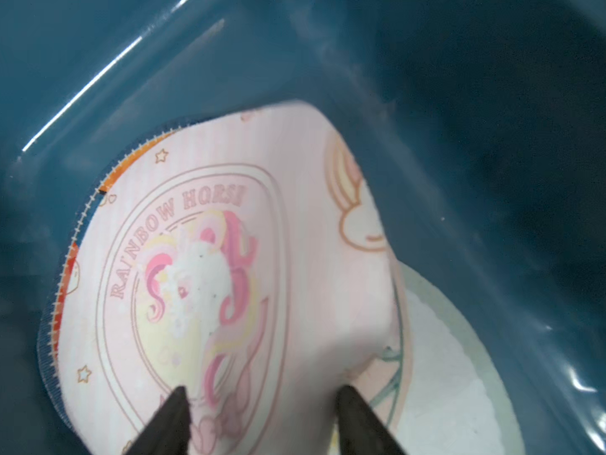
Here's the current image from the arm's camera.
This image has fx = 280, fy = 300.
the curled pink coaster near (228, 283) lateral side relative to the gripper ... left
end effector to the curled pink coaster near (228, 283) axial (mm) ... 42
